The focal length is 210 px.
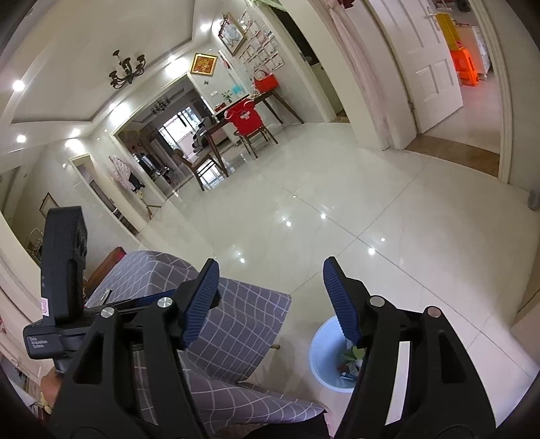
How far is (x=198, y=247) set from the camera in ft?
6.13

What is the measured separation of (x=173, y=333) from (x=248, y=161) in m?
3.04

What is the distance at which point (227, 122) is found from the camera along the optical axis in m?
2.75

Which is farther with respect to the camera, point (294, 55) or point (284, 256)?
point (294, 55)

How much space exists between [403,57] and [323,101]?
1.48 metres

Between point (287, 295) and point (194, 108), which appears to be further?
point (194, 108)

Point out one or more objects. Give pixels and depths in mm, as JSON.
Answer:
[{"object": "bin", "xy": [326, 355], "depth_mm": 546}]

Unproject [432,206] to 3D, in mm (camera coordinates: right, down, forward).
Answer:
(848, -16, 852)

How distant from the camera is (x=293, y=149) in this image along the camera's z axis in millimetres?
2429

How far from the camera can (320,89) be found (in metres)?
2.30

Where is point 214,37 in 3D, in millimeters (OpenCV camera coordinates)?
(-1141, -3468, 3034)

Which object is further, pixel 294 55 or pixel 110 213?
pixel 110 213

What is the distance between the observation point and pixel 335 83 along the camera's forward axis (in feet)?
4.33

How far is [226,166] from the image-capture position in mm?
3427

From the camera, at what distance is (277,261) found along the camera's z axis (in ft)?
3.97

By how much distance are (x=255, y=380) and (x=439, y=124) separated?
2.19 m

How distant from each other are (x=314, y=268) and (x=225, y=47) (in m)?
4.10

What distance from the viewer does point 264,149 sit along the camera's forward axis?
3030 mm
